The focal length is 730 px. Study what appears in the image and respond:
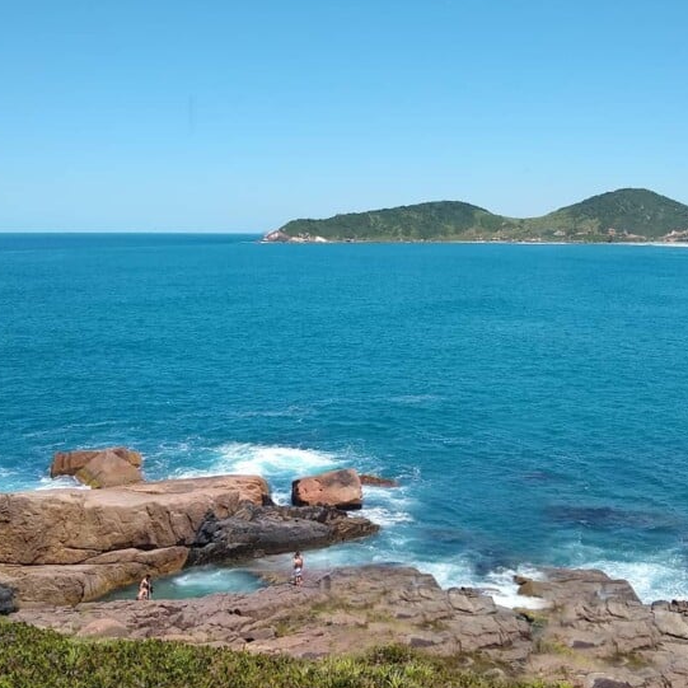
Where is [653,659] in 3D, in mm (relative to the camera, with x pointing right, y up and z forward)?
(11498, -11762, 26363)

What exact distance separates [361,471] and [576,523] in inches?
570

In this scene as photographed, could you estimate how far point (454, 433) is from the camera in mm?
55907

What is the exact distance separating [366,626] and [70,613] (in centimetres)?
1187

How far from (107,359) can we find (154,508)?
44.3 metres

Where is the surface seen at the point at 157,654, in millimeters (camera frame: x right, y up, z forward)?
(-5241, -8749, 20740)

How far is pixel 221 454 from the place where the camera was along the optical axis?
166 ft

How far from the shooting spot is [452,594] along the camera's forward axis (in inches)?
1210

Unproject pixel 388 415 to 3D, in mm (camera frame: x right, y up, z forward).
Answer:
(3739, -5991, 60620)

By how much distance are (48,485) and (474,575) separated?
84.5 feet

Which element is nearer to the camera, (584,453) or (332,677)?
(332,677)

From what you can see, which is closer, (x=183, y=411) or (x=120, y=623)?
(x=120, y=623)

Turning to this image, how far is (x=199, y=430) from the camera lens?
56.0 m

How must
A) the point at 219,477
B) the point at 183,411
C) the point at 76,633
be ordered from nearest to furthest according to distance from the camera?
the point at 76,633 → the point at 219,477 → the point at 183,411

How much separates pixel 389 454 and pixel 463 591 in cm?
2064

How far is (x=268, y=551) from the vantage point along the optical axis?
39152 millimetres

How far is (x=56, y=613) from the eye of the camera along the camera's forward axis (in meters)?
29.4

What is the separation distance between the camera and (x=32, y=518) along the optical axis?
3605 cm

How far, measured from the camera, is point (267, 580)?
35.7 m

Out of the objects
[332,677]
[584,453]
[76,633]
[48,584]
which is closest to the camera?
[332,677]

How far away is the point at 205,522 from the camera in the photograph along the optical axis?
3903 centimetres

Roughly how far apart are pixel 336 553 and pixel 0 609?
15.8 m

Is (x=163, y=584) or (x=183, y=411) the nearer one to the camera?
(x=163, y=584)
